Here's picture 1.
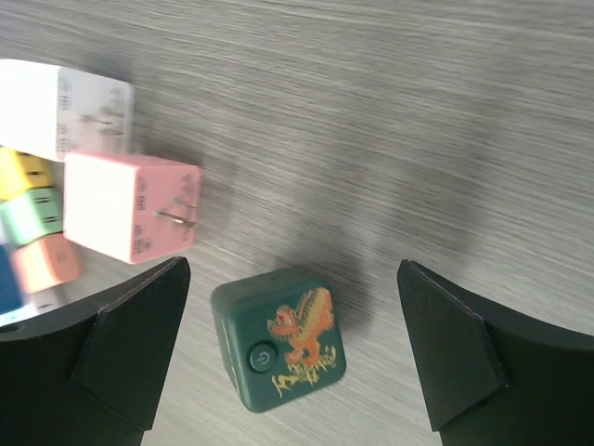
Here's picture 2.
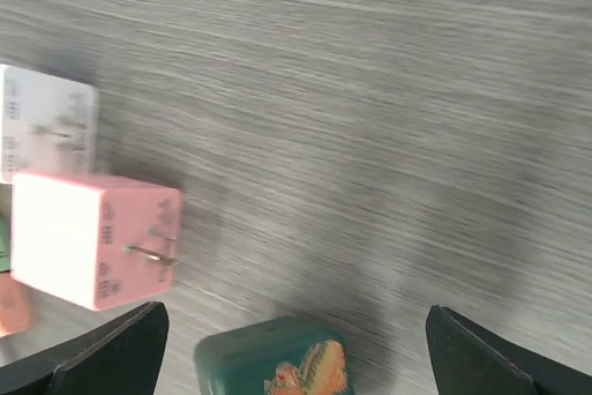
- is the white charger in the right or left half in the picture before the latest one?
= left
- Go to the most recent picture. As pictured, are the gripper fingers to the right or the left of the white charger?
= right
